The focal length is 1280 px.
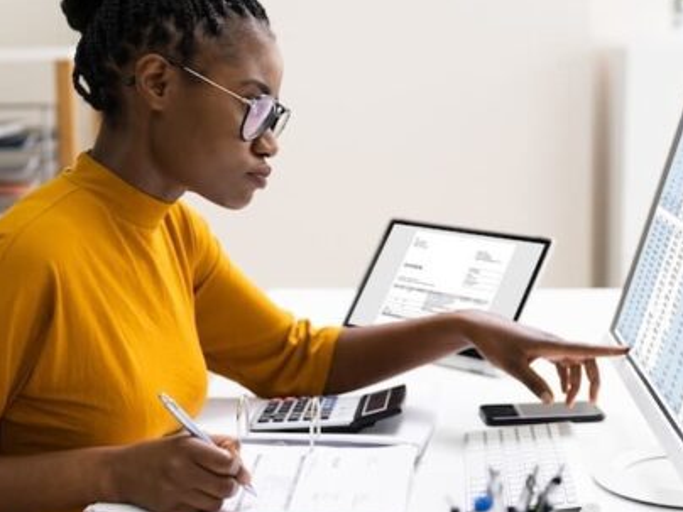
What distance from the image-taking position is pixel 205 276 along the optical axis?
5.44 feet

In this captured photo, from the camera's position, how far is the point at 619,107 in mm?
3288

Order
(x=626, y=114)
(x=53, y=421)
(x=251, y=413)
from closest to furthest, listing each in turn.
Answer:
(x=53, y=421)
(x=251, y=413)
(x=626, y=114)

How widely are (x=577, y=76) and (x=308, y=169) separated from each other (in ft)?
2.42

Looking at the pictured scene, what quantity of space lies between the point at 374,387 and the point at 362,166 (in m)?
1.67

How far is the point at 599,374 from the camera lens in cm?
163

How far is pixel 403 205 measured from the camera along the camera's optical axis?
3379 mm

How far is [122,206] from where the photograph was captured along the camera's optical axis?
1383 mm

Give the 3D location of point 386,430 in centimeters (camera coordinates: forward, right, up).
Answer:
(152, 5, -21)

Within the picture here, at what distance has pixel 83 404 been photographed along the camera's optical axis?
1.29m

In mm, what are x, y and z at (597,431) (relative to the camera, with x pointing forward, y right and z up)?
(1514, 306, -210)

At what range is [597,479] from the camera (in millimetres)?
1333

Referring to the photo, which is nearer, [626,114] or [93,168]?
[93,168]

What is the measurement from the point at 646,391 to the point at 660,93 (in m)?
1.96

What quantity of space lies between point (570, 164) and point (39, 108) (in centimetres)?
138

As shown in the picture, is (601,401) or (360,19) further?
(360,19)

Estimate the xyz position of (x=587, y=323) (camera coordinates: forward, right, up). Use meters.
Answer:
(2.06, 0.40, -0.11)

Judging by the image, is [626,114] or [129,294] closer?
[129,294]

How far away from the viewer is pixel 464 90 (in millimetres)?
3295

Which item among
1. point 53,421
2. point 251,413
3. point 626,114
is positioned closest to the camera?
point 53,421

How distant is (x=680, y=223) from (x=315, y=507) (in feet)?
1.70

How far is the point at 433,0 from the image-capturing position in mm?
3262

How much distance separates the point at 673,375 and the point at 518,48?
83.4 inches
